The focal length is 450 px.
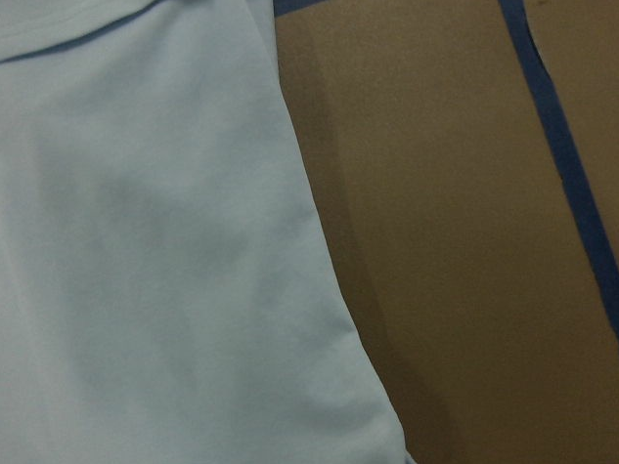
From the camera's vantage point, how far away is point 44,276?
20.1 centimetres

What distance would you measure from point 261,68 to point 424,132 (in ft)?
0.251

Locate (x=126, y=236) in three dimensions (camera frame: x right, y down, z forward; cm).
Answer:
(-8.0, 0.2, 19.9)

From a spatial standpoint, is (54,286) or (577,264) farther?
(54,286)

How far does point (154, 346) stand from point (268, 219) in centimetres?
7.3

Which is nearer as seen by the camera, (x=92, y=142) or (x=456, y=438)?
(x=456, y=438)

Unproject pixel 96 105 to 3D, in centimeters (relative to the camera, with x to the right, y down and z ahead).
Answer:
(-9.7, -5.8, 20.6)

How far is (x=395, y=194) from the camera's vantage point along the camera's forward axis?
18.8cm

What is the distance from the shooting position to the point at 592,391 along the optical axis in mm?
173

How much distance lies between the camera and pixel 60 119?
0.675ft

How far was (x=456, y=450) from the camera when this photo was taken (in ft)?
0.580

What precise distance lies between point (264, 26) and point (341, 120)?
0.056 meters

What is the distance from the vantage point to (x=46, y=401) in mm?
196

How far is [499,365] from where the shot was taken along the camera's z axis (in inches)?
7.01

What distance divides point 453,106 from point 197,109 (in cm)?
11.1

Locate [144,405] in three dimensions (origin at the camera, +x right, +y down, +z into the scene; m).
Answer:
(-0.070, 0.074, 0.192)

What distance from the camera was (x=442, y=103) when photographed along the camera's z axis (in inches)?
7.45

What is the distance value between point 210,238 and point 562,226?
0.144 metres

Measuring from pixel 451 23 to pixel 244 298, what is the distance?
0.146 metres

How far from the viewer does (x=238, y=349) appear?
0.189 meters
